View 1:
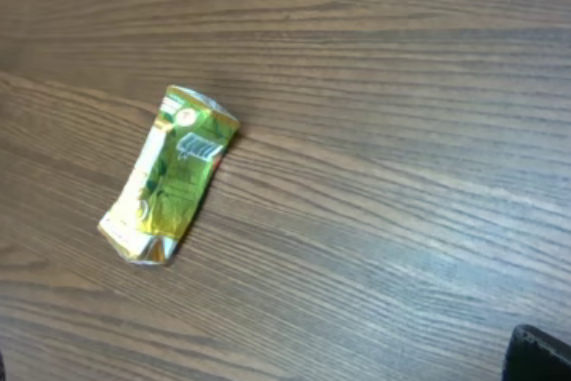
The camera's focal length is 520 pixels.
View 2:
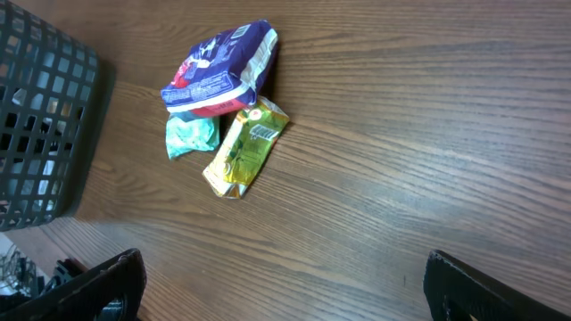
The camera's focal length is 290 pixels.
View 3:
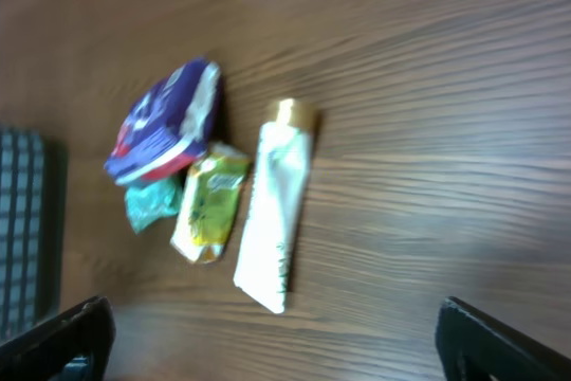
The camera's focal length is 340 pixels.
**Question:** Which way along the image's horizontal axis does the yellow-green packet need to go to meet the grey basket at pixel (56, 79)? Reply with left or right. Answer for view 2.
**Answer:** Left

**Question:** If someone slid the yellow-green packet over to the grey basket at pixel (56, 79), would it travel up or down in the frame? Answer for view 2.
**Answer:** Up

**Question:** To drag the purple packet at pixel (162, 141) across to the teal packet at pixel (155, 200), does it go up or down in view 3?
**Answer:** Down

